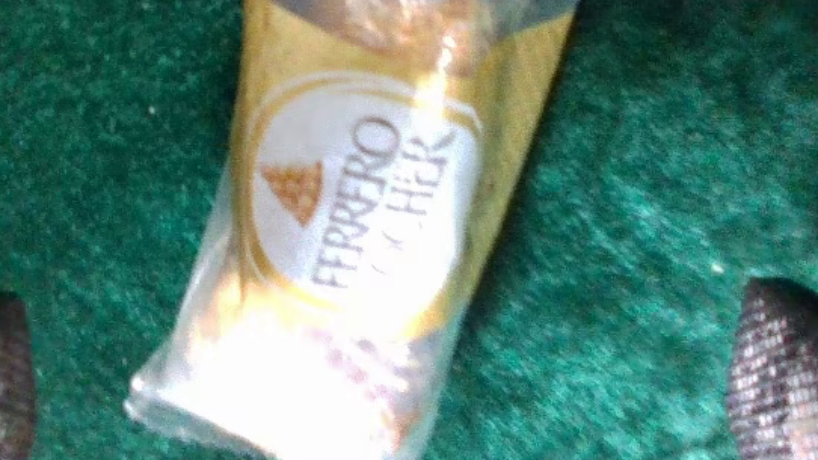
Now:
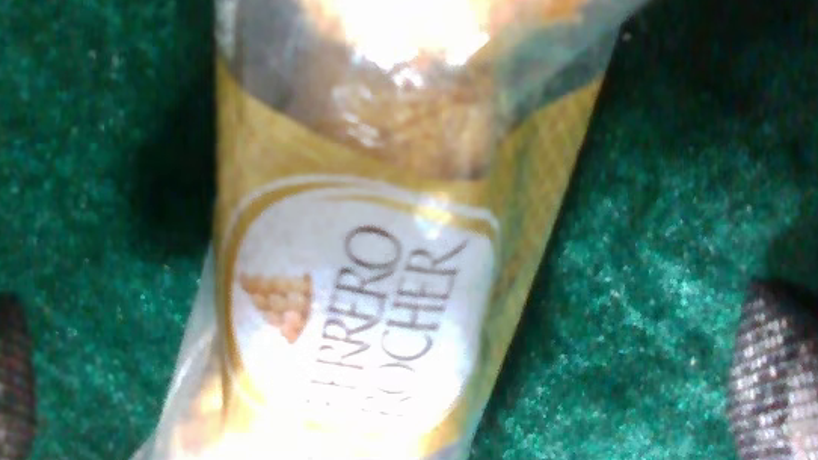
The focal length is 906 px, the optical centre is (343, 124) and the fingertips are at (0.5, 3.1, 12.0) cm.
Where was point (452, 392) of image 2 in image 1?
[438, 279]
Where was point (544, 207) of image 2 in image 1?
[521, 124]
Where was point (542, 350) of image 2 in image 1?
[518, 267]
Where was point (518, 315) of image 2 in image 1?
[497, 228]
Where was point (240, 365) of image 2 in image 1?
[259, 249]
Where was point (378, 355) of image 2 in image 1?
[377, 238]
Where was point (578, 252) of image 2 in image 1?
[550, 176]
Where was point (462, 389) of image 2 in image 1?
[447, 278]
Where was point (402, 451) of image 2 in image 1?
[394, 332]
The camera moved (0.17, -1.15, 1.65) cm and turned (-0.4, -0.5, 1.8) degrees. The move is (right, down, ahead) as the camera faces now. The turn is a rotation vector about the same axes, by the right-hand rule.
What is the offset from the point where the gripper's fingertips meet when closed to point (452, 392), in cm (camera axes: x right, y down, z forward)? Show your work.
Match in image 1: (438, 279)
Lens distortion: small
Without the rotation = (438, 279) rotated by (0.4, 0.5, -1.8) degrees = (451, 269)
Parallax in y = 269 - 392 = -123 px
Pixels from centre = 269 - 124 = 145 px
Depth = (focal length · move down - pixels from centre · move ahead) / parallax = (906 · (-1.15) - 145 · 1.65) / (-123) = (-1041.9 - 239.25) / (-123) = -1281.15 / (-123) = 10.4 cm
Right of the camera = (x - centre x) · depth / focal length = (452 - 343) · 10.4 / 906 = 1.3 cm
Down from the camera = (y - centre y) · depth / focal length = (392 - 124) · 10.4 / 906 = 3.1 cm
Offset = (right, down, depth) - fingertips = (1.3, 3.1, 10.4) - (0.5, 3.1, 12.0) = (0.8, 0.0, -1.6) cm
Would closing now pinch that exact spot? yes
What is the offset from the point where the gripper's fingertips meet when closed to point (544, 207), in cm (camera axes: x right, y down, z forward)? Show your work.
Match in image 1: (521, 124)
Lens distortion: small
Without the rotation = (521, 124) rotated by (0.4, 0.5, -1.8) degrees = (529, 112)
Parallax in y = 112 - 207 = -95 px
Pixels from centre = 112 - 124 = -12 px
Depth = (focal length · move down - pixels from centre · move ahead) / parallax = (906 · (-1.15) - (-12) · 1.65) / (-95) = (-1041.9 - (-19.8)) / (-95) = -1022.1 / (-95) = 10.8 cm
Right of the camera = (x - centre x) · depth / focal length = (544 - 343) · 10.8 / 906 = 2.4 cm
Down from the camera = (y - centre y) · depth / focal length = (207 - 124) · 10.8 / 906 = 1.0 cm
Offset = (right, down, depth) - fingertips = (2.4, 1.0, 10.8) - (0.5, 3.1, 12.0) = (1.9, -2.1, -1.2) cm
Would closing now pinch that exact spot? no
